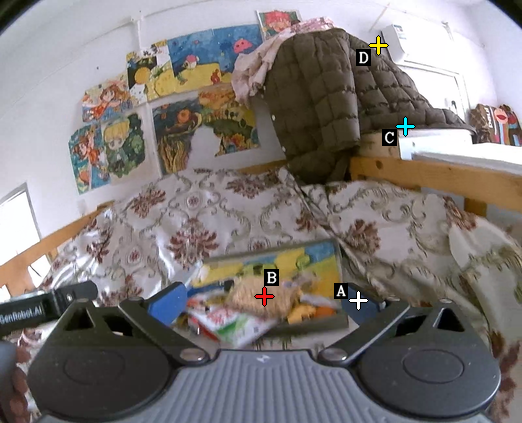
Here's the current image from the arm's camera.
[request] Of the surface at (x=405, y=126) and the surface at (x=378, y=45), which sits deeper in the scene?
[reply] It would be the surface at (x=378, y=45).
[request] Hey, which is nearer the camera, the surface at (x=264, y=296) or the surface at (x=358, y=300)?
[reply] The nearer one is the surface at (x=358, y=300).
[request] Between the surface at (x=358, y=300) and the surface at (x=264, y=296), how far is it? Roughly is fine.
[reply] About 26 centimetres, straight-line.
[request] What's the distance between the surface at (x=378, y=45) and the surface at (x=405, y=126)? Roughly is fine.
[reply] Around 101 centimetres, point to point.
